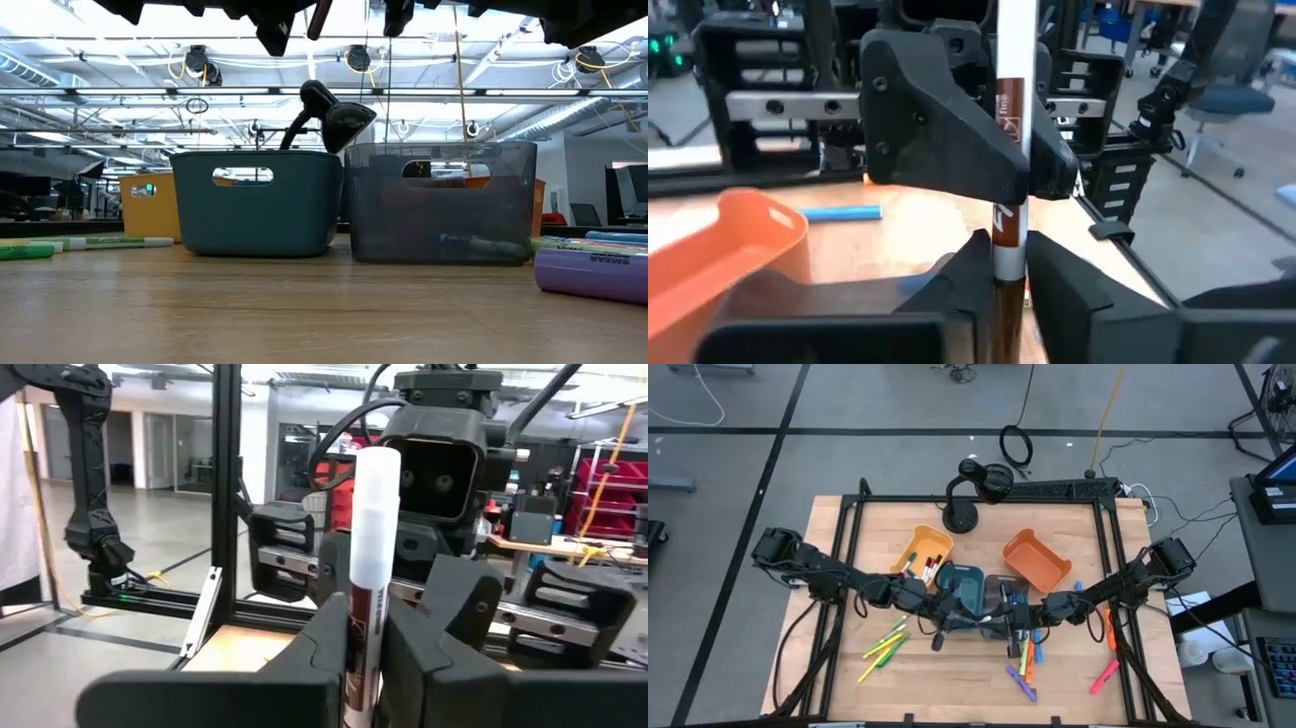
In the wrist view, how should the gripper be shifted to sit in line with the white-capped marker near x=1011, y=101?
Right 0.0 centimeters, up 4.6 centimeters.
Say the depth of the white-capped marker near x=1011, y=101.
8.9 centimeters.
